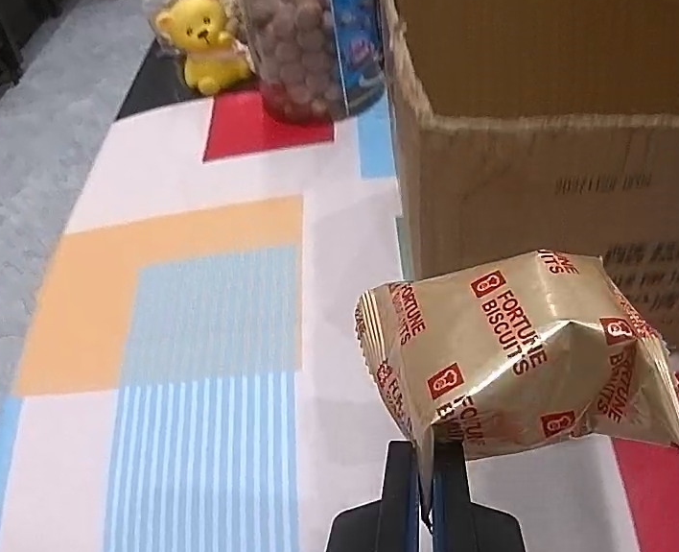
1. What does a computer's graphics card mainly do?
It processes and renders images for display on a screen.
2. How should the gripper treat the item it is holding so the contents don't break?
Grip it gently without squeezing
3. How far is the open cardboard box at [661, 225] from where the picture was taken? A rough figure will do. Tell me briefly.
7 inches.
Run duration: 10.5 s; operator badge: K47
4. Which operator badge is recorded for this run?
K47
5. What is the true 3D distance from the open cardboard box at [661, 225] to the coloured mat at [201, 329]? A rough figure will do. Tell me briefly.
I get 9 inches.
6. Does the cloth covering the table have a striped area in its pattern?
Yes, it does
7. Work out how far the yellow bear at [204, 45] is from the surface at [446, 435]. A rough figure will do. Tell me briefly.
Approximately 16 inches.
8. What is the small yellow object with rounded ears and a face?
It is a toy bear figure.
